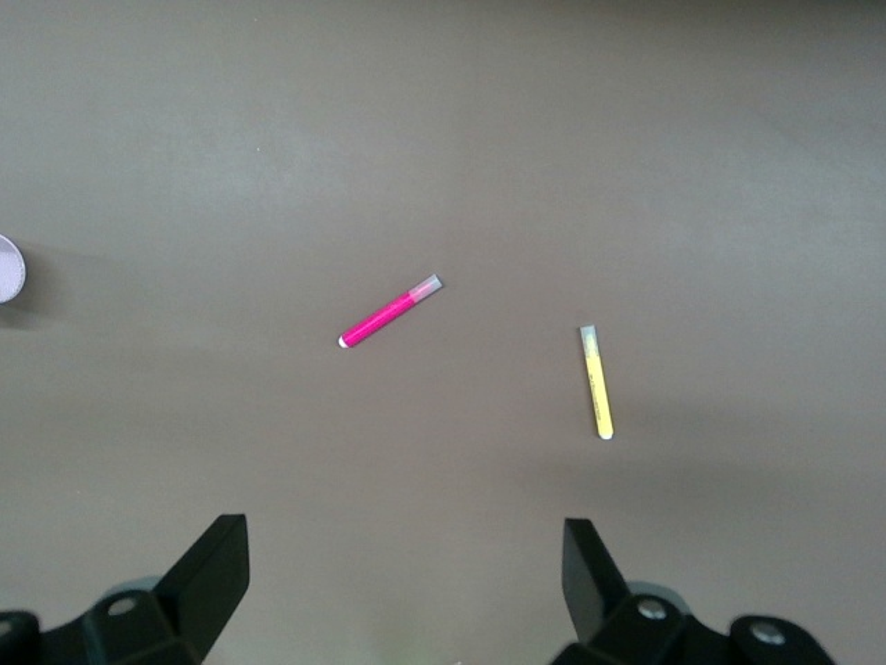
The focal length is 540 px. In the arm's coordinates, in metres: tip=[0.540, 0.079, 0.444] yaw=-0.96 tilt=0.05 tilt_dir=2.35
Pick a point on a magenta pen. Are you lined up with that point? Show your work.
Magenta pen: pixel (420, 291)
Going straight down, the gripper lands at: (450, 338)
Gap right in the picture ≈ -0.033 m
Gap up in the picture ≈ 0.054 m
Picture right, in the arm's axes = (cos(yaw), sin(yaw)) = (cos(-0.96), sin(-0.96)) = (0.574, -0.819)
Picture up, in the arm's axes = (-sin(yaw), cos(yaw)) = (0.819, 0.574)
Move = gap right * picture right + gap up * picture up = -0.033 * (0.574, -0.819) + 0.054 * (0.819, 0.574) = (0.025, 0.058) m
Target = tip + move = (0.540, 0.079) + (0.025, 0.058) = (0.565, 0.137) m
Length of the move = sqrt(0.025^2 + 0.058^2) = 0.063 m
Lined up (within 0.02 m)? 0.063 >= 0.02, so no
